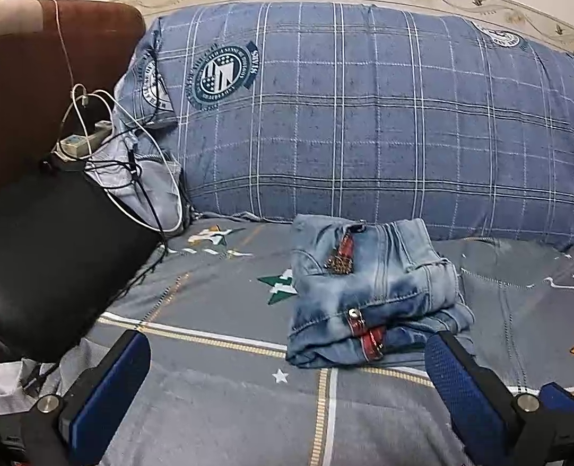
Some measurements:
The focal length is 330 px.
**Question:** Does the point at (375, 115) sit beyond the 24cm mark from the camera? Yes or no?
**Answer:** yes

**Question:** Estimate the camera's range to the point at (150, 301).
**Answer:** ~40.2cm

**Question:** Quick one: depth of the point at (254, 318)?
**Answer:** ~37.5cm

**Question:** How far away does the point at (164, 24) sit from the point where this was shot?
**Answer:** ~58.4cm

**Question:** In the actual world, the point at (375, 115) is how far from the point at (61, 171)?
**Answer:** ~57.6cm

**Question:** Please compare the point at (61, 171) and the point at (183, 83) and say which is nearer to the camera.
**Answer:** the point at (61, 171)

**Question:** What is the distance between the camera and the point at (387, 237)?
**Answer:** ~39.6cm

